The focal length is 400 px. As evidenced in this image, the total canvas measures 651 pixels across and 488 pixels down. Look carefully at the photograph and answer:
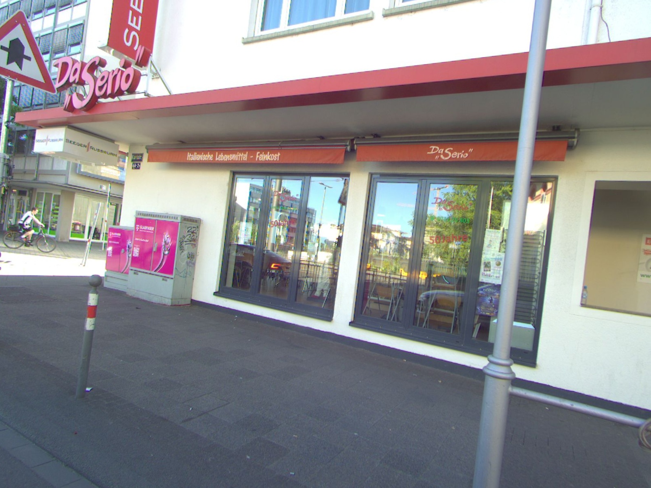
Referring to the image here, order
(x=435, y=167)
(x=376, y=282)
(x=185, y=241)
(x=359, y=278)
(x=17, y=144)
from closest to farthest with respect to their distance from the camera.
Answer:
(x=435, y=167) < (x=359, y=278) < (x=376, y=282) < (x=185, y=241) < (x=17, y=144)

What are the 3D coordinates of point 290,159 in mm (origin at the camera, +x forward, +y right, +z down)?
(6786, -585, -1364)

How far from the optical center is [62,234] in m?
24.6

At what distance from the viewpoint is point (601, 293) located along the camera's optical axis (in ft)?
21.1

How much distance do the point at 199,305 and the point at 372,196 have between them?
13.6 feet

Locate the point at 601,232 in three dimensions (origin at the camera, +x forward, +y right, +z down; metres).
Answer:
(6.51, 4.52, -0.17)

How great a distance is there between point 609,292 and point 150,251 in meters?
8.35

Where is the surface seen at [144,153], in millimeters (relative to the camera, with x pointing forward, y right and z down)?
(9383, -4178, -2008)

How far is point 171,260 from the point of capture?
7.86 metres

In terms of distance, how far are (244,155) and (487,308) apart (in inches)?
187

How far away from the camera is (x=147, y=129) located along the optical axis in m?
8.02

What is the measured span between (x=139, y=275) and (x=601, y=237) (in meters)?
8.55

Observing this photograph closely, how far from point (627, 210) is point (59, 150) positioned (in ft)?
35.5

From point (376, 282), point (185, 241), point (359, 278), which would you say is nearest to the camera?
point (359, 278)

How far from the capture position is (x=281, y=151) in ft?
22.7

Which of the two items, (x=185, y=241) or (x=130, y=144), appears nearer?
(x=185, y=241)

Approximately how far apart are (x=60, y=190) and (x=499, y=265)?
2696 centimetres

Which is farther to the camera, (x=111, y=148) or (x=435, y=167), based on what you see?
(x=111, y=148)

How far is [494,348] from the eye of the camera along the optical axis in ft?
17.7

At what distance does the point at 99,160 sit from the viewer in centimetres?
925

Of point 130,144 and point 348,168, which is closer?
point 348,168

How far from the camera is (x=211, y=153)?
773 centimetres

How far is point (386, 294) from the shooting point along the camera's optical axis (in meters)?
6.79
